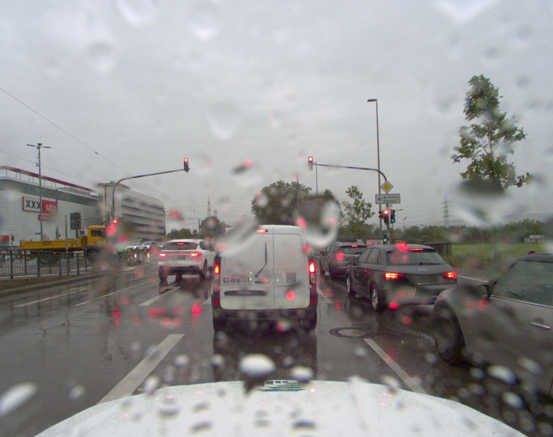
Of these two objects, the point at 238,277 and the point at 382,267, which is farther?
the point at 382,267

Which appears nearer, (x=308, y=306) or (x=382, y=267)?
(x=308, y=306)

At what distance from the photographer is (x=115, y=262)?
2011cm

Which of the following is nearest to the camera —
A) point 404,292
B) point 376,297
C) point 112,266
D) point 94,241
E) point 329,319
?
point 329,319

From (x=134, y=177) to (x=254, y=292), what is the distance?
19726mm

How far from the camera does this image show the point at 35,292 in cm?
1174

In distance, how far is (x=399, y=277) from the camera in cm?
736

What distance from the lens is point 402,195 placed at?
23.2 meters

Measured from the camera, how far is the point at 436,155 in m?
22.3

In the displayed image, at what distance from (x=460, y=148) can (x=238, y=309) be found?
1534cm

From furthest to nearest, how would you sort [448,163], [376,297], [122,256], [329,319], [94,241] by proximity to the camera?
[94,241], [122,256], [448,163], [376,297], [329,319]

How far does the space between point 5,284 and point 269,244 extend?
10.1m

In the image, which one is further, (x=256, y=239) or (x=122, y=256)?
(x=122, y=256)

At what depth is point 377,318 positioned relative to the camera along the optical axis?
288 inches

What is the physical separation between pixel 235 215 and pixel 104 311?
64.8 feet

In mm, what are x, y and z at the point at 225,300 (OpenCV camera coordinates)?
(-798, 1280, 5791)

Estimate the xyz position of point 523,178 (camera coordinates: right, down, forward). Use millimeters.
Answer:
(10229, -1621, 15760)

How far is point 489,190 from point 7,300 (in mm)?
18329

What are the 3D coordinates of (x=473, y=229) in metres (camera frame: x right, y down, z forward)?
(11.31, 0.67, 21.59)

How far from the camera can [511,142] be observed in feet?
53.7

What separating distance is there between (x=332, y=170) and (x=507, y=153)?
9488 mm

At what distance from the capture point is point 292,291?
5.83 meters

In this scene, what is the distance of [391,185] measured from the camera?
23.4 meters
